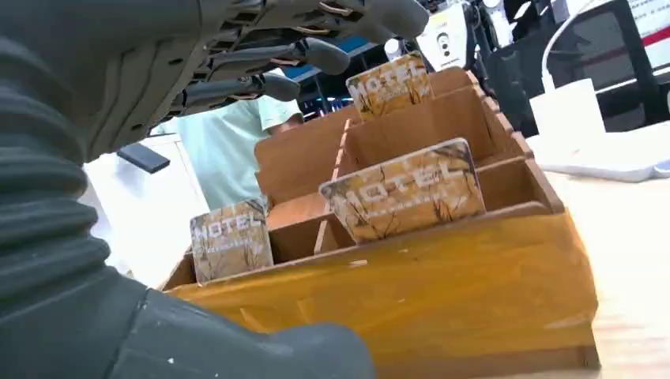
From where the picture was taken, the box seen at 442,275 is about 0.14 m away.
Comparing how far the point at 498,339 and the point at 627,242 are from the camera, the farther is the point at 627,242.
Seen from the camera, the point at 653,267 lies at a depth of 0.18 m.
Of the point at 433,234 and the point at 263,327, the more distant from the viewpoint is the point at 263,327.
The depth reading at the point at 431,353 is 0.15 m.
